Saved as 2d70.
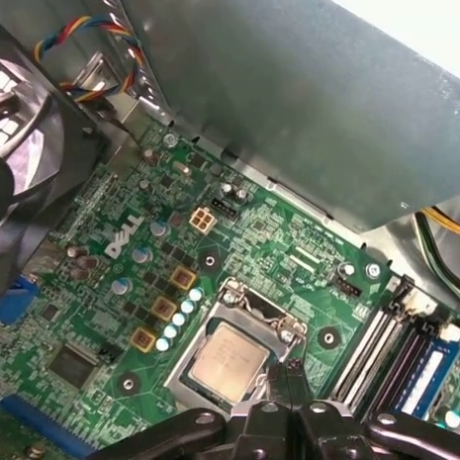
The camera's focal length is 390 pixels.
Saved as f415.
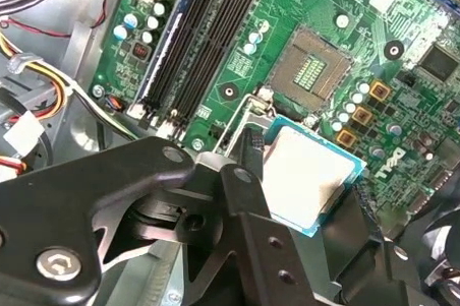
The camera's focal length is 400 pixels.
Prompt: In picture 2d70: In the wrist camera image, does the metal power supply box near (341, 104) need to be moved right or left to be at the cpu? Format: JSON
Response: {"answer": "left"}

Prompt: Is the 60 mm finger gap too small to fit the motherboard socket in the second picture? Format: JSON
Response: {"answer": false}

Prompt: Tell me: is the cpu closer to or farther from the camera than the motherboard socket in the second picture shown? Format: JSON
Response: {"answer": "closer"}

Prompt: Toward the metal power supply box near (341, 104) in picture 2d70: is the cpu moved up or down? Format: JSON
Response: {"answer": "up"}

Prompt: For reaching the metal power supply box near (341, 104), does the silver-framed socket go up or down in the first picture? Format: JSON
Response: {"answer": "up"}

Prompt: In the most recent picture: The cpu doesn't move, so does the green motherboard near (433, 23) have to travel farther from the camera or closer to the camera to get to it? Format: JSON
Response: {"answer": "closer"}

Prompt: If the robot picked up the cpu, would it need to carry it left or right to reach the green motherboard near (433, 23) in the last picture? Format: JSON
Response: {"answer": "right"}

